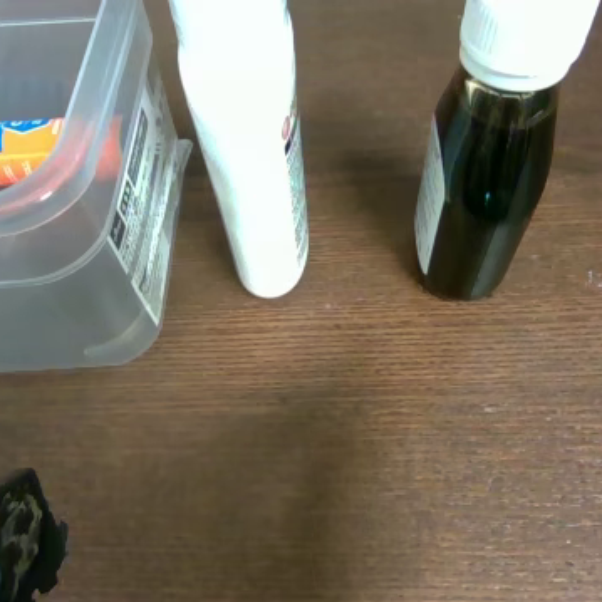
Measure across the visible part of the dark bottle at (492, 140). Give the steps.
Actual size ≈ 3.5 cm
Edge pixels: (433, 124), (551, 157)
Apparent size = √((551 - 433)² + (157 - 124)²) = 123 px
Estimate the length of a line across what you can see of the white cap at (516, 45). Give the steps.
Actual size ≈ 2.8 cm
Edge pixels: (461, 45), (582, 45)
Apparent size = 582 - 461 = 121 px
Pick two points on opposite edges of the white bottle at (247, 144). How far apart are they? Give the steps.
Actual size ≈ 2.8 cm
Edge pixels: (203, 151), (300, 137)
Apparent size = √((300 - 203)² + (151 - 137)²) = 98 px
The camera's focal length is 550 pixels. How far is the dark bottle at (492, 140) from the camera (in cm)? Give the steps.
Distance from the camera = focal length · actual size / apparent size = 550 · 3.5 / 123 = 15.7 cm
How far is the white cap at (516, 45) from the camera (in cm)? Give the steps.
Distance from the camera = focal length · actual size / apparent size = 550 · 2.8 / 121 = 12.7 cm
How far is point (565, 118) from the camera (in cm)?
25.8
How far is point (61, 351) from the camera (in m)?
0.193
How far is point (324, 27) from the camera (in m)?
0.306
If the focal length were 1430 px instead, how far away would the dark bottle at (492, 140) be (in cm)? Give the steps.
Distance from the camera = focal length · actual size / apparent size = 1430 · 3.5 / 123 = 40.7 cm
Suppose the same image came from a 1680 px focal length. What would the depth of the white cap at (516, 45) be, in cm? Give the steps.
Distance from the camera = focal length · actual size / apparent size = 1680 · 2.8 / 121 = 38.9 cm
